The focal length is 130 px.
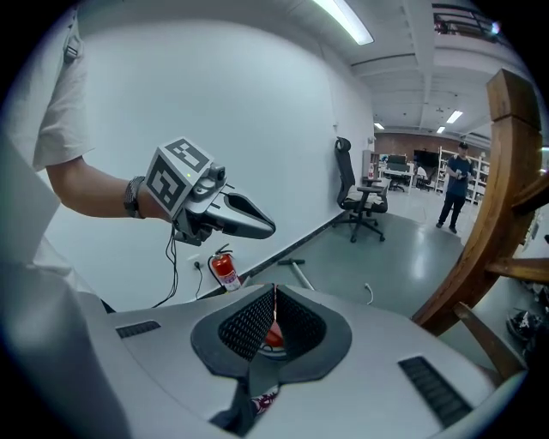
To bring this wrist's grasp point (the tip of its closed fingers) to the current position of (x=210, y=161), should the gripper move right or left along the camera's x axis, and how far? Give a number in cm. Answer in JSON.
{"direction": "left", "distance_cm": 9.2}

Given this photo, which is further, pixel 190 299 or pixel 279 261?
pixel 279 261

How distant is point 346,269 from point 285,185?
36.72 inches

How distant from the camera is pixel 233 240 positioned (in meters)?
0.91

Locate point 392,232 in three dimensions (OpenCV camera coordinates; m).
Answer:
(1.578, 0.164, 1.428)

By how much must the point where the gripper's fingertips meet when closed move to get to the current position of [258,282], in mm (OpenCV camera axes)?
(-150, 479, 946)

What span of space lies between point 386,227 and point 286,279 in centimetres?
162.4

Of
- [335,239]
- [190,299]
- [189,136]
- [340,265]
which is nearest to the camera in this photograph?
[189,136]

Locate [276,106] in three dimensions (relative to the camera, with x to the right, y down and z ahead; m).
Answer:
(-0.002, -0.857, 0.791)

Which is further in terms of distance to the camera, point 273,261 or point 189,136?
point 273,261

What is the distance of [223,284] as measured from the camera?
0.84m

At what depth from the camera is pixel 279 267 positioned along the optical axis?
3.911 ft

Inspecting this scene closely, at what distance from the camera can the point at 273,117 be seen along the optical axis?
80.9 cm

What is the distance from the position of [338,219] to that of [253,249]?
136.4 centimetres

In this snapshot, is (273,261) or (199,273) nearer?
(199,273)

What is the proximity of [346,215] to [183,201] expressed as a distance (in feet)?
7.04

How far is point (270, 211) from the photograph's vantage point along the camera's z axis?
1.04 m

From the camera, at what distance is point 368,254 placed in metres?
1.19

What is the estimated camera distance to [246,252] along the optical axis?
101.2cm

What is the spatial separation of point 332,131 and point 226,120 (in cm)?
119.3

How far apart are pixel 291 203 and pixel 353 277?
86.2 centimetres

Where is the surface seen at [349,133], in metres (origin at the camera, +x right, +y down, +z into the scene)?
(1.023, -1.233, 1.488)

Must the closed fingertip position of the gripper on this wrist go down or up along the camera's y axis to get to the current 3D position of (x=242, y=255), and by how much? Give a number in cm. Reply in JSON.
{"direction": "down", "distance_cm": 21.9}

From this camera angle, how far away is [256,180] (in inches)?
35.00

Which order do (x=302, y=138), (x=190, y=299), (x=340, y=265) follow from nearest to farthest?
(x=190, y=299) → (x=302, y=138) → (x=340, y=265)

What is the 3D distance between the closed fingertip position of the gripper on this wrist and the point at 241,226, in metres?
0.09

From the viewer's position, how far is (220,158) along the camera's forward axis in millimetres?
696
